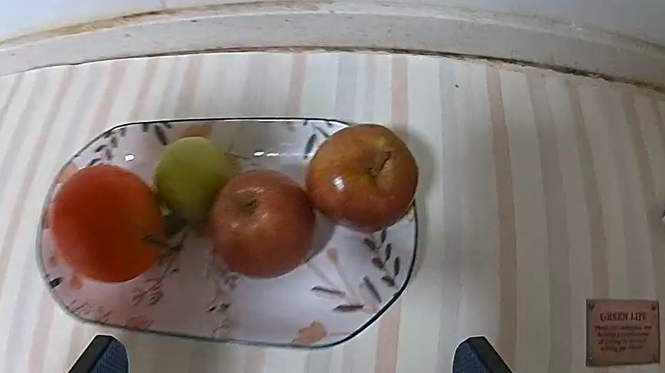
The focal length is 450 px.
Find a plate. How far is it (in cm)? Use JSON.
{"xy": [353, 275], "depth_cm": 28.5}
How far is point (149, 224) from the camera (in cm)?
26.5
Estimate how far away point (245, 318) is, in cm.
27.8
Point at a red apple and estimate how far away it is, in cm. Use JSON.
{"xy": [261, 222], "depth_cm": 24.3}
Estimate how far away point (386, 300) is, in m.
0.26
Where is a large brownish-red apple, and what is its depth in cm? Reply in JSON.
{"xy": [361, 174], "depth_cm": 24.6}
